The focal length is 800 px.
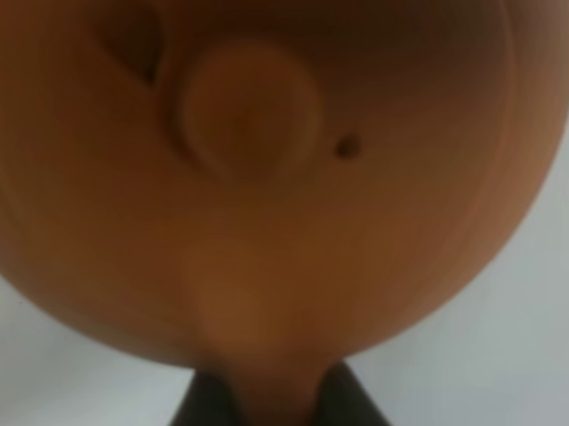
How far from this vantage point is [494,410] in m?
0.347

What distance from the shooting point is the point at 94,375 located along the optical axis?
22.5 cm

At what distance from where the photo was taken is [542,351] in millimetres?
332

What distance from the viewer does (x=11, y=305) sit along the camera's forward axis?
0.613 feet

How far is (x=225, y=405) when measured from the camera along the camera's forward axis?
0.103 metres

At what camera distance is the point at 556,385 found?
1.123 ft

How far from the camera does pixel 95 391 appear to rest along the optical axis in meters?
0.228

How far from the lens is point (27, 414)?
0.677 feet

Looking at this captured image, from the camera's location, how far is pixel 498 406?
13.63 inches
